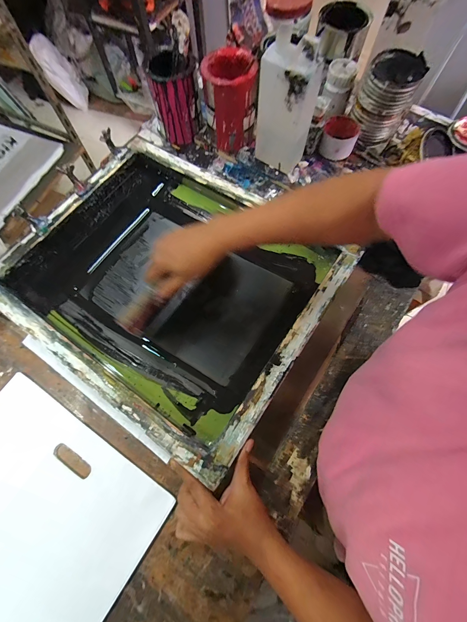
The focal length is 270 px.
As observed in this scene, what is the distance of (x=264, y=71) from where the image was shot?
459 mm

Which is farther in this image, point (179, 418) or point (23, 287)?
point (23, 287)

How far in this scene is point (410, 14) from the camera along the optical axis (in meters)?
0.52

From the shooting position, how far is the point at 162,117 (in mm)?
617

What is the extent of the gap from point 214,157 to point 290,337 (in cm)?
48.9

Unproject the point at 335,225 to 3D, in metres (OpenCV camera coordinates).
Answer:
(0.129, -0.108, 0.341)

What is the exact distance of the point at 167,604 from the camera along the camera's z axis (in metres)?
0.38

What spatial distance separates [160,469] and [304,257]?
1.485 feet

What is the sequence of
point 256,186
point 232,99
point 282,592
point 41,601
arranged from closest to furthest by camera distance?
point 282,592 < point 41,601 < point 232,99 < point 256,186

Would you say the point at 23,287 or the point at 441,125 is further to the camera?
the point at 441,125

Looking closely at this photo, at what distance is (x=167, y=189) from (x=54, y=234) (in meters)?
0.26

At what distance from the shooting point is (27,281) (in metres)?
0.54

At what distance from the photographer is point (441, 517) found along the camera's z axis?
0.19m

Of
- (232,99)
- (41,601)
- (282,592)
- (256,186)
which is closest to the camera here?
(282,592)

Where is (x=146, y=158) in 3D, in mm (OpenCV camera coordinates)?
(-196, -343, 607)

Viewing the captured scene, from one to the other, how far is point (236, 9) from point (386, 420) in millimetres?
769

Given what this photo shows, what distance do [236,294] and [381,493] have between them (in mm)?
353

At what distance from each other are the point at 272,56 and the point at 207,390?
0.56 meters

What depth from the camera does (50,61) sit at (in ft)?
5.78

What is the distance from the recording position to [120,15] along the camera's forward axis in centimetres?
123.7

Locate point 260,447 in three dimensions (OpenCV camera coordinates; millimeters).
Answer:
(67, 338, 669)

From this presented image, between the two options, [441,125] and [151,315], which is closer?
[151,315]

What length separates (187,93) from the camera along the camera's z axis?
57.3 centimetres
